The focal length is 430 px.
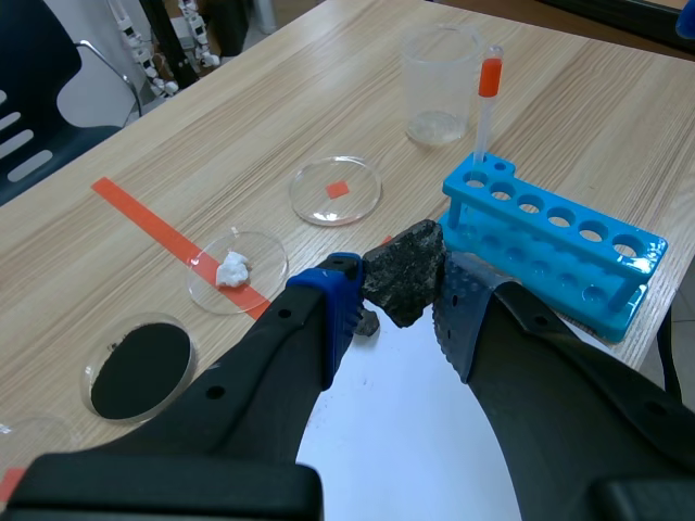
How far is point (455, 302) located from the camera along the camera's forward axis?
0.410 feet

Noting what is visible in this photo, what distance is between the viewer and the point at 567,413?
0.261ft

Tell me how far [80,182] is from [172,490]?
536 millimetres

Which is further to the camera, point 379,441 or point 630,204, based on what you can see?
point 630,204

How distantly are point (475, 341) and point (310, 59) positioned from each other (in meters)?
0.570

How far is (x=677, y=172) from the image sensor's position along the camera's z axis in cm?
39.9

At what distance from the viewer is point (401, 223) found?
399mm

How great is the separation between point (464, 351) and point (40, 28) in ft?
3.629

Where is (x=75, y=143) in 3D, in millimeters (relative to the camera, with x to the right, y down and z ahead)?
(-673, -304, 1031)

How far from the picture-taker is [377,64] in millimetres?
561

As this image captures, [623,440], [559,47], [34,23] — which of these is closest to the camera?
[623,440]

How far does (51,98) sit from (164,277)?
0.847m

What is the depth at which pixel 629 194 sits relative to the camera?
39.0 centimetres

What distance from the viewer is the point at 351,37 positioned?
0.609 m

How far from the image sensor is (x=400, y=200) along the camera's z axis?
41.6cm

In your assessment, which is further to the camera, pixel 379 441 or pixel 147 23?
pixel 147 23

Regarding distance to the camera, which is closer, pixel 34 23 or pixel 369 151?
pixel 369 151

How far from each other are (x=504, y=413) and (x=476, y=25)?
0.634 meters

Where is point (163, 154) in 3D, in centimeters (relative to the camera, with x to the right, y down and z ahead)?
(-21.9, -13.3, 49.5)

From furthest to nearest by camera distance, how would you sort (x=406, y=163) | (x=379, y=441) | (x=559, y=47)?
(x=559, y=47) → (x=406, y=163) → (x=379, y=441)

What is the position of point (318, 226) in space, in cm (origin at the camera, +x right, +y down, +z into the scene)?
(-3.1, -4.0, 40.7)

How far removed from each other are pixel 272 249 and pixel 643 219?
1.088 ft

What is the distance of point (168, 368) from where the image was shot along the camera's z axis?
328 mm
